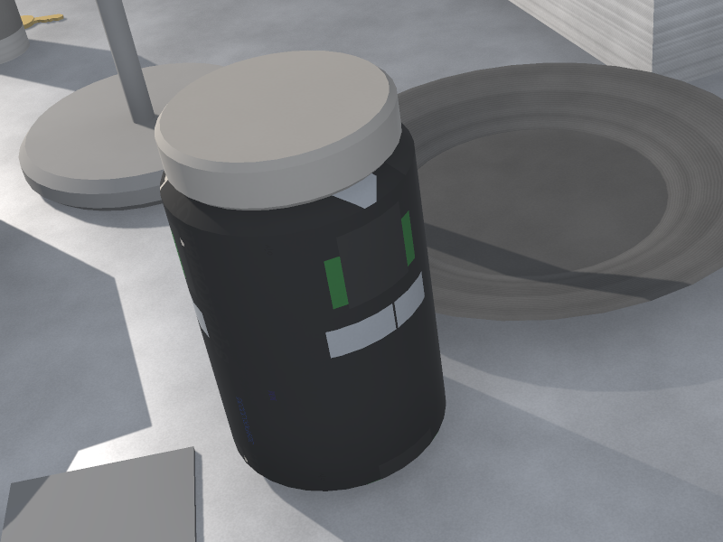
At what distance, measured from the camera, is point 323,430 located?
32.1 cm

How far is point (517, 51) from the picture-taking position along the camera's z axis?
588 mm

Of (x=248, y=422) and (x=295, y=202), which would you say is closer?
(x=295, y=202)

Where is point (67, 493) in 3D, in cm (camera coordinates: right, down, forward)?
(-10.1, 7.6, 35.8)

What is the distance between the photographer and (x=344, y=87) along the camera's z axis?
29.7 centimetres

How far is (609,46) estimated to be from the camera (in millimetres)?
551

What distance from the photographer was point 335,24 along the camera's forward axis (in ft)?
2.144

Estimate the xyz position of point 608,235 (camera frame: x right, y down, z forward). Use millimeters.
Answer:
(102, -15, 430)

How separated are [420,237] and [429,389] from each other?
5.6 cm

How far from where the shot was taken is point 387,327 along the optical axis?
0.307 metres

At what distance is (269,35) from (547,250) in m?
0.298

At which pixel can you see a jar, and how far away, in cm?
[306,264], 28.4 cm

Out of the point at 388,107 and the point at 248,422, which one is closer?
the point at 388,107

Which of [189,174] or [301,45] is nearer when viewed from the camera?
[189,174]

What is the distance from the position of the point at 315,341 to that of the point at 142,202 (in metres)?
0.227

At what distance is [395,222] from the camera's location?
293 millimetres

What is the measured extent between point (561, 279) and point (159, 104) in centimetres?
25.6

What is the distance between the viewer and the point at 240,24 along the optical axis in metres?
0.675
